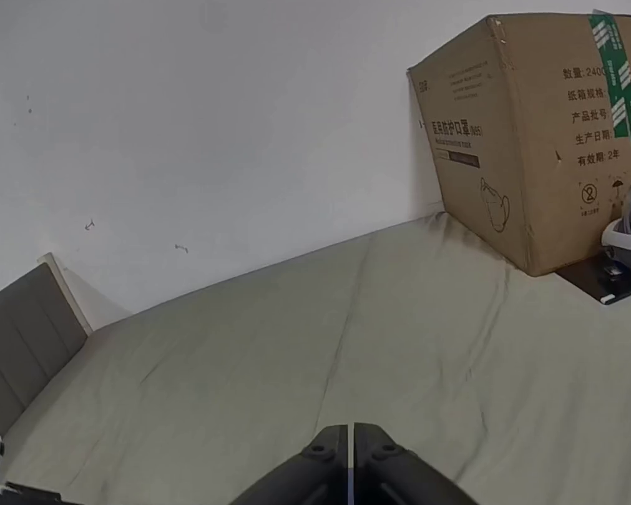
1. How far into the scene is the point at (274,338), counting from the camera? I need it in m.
0.729 m
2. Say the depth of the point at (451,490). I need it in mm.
64 mm
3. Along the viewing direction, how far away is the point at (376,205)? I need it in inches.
46.9 in
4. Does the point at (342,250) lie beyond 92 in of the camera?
no
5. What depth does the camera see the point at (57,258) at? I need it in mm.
1247 mm
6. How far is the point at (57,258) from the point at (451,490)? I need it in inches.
64.1 in
